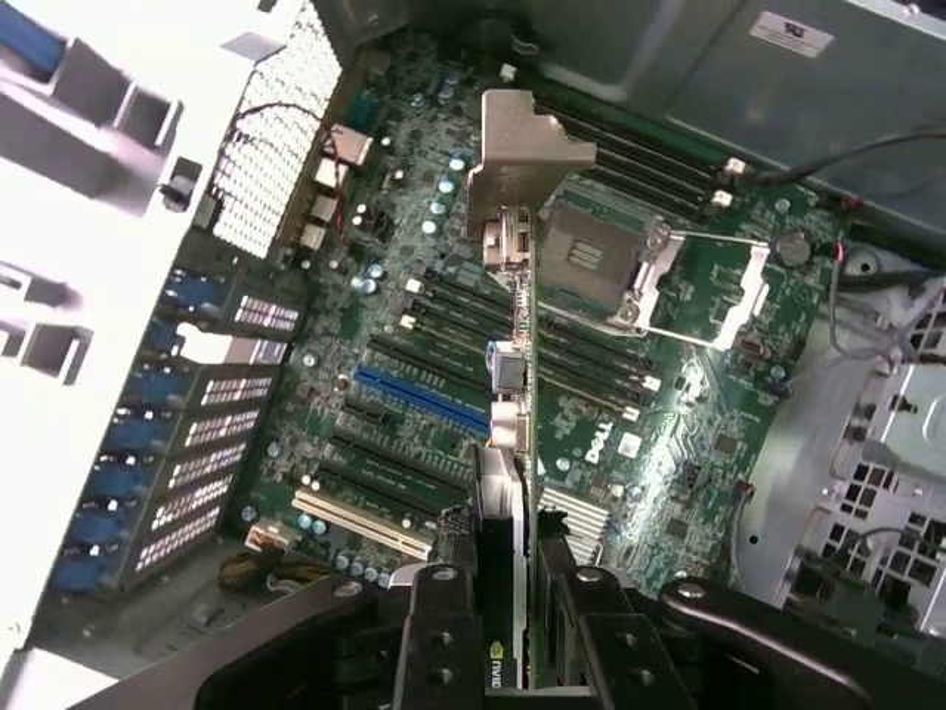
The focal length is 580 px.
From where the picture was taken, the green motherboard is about thirty-four centimetres away.
